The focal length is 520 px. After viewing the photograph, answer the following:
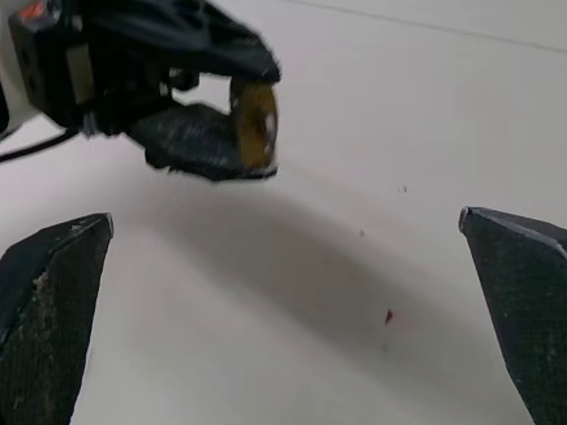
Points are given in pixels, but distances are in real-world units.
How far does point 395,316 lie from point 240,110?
0.404 ft

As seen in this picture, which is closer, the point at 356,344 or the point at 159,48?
the point at 159,48

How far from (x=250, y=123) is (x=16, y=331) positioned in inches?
3.56

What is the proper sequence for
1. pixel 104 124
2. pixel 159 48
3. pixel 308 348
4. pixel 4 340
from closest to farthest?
pixel 4 340
pixel 159 48
pixel 104 124
pixel 308 348

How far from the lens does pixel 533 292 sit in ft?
0.271

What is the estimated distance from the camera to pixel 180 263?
0.907ft

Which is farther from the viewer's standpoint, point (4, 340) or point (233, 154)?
point (233, 154)

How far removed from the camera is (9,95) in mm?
162

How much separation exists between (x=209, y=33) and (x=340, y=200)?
160mm

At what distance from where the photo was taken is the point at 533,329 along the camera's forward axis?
0.083 m

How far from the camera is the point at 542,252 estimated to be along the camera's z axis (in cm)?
8.0

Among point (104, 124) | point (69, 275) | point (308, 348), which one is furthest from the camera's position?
point (308, 348)

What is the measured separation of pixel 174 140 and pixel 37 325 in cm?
10.2

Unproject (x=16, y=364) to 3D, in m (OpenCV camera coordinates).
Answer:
(-0.032, 0.018, 0.060)

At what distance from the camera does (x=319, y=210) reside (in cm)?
27.9

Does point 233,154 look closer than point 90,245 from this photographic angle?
No

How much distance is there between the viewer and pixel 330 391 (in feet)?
0.671

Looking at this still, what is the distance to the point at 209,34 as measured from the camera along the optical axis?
13.4 centimetres

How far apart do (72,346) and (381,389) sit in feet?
0.477

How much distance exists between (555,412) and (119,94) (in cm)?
15.1

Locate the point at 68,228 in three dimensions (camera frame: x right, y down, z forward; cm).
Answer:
(-3.6, 0.3, 8.4)

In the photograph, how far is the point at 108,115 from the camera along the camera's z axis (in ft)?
0.561

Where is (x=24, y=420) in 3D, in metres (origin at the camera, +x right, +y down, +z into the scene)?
(-0.032, 0.026, 0.062)
